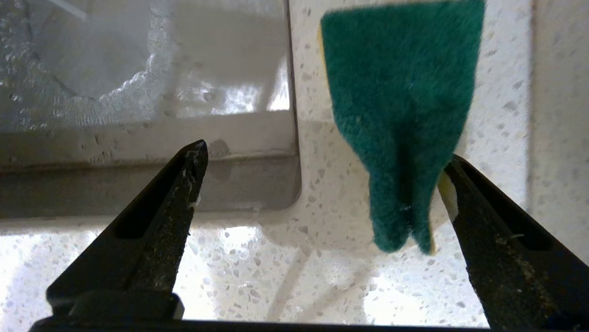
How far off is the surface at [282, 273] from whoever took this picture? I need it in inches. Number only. 5.5
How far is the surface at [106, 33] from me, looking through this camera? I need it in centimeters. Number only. 36.3
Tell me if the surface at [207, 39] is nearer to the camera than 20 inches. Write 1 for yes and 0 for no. 1
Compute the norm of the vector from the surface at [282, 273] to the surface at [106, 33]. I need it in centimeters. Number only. 38.0
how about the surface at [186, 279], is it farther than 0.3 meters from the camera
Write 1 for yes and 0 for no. 0
